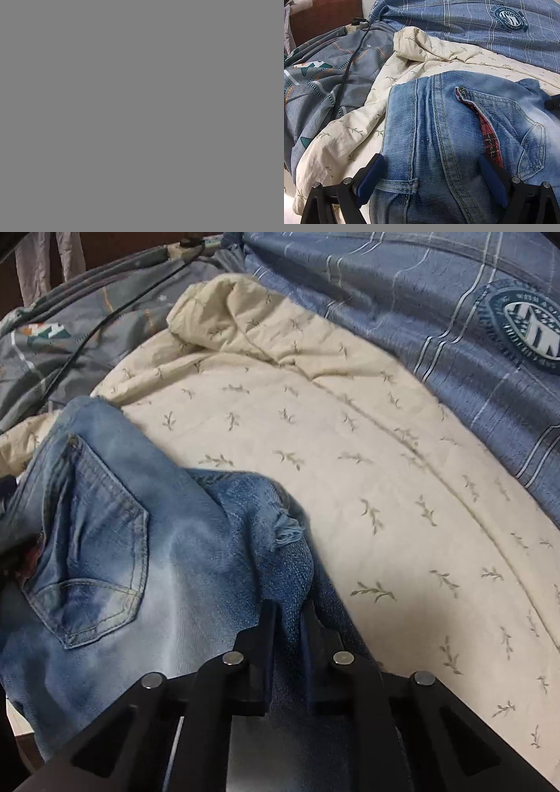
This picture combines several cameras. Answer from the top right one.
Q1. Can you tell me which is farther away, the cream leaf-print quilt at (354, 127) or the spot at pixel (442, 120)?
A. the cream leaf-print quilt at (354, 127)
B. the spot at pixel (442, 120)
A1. A.

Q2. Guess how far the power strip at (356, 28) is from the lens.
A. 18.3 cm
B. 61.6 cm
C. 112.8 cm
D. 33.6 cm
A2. D.

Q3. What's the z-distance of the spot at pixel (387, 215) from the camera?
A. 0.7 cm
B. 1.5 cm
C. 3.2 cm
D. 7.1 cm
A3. D.

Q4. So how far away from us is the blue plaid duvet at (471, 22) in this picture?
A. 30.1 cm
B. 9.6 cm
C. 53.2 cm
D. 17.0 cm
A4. A.

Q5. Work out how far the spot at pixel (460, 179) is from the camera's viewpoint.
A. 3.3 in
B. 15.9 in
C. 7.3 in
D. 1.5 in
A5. A.

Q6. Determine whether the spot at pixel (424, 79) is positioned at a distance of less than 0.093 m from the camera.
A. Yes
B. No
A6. B.

